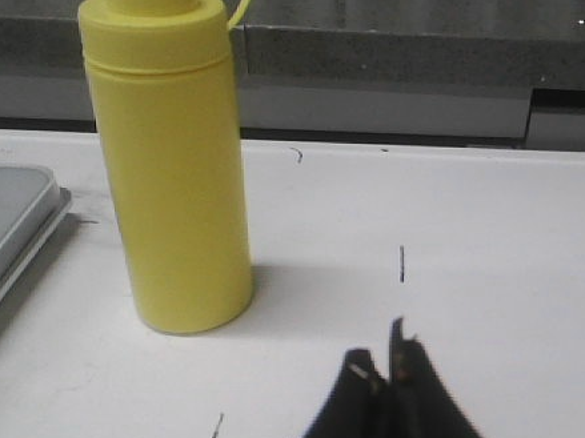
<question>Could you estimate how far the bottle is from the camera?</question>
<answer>The depth of the bottle is 28.8 centimetres.</answer>
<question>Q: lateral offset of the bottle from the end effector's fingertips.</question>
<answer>The side-to-side move that centers the gripper on the bottle is 9.1 centimetres left.</answer>
